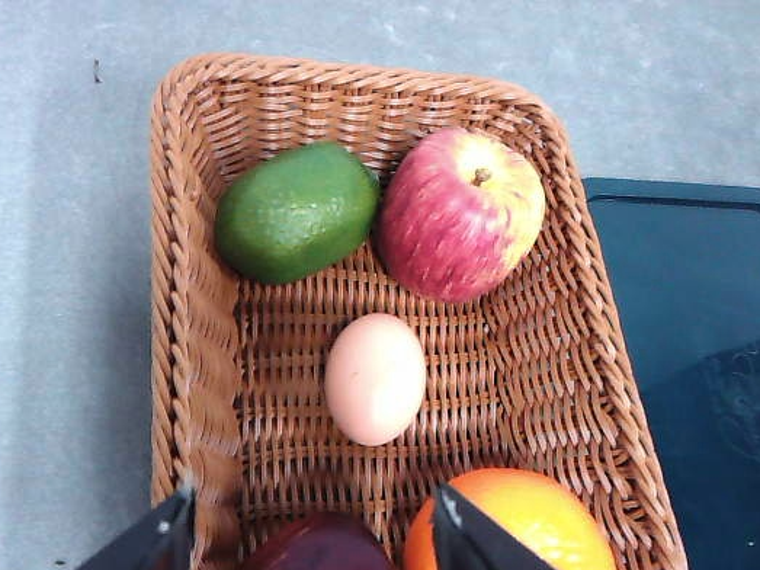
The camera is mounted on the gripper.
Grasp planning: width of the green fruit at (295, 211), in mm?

53 millimeters.

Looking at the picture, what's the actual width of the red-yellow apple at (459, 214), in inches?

2.7 inches.

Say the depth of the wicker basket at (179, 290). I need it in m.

0.252 meters.

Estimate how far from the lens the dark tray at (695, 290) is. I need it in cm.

38.3 centimeters.

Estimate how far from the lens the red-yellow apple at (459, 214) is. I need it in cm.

27.5 centimeters.

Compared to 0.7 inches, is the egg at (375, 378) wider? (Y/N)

Y.

